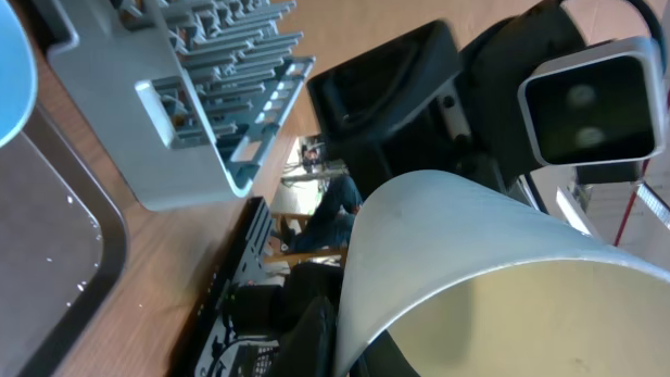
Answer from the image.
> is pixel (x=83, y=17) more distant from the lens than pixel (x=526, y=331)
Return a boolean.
true
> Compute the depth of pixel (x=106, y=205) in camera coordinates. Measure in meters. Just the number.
0.303
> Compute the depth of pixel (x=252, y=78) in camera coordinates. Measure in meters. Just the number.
0.469
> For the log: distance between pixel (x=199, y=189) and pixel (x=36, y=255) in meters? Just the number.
0.129
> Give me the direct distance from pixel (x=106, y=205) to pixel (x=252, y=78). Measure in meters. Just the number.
0.247
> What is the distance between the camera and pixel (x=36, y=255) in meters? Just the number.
0.246
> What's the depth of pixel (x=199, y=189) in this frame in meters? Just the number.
0.334
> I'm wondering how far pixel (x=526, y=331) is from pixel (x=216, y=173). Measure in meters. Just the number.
0.278
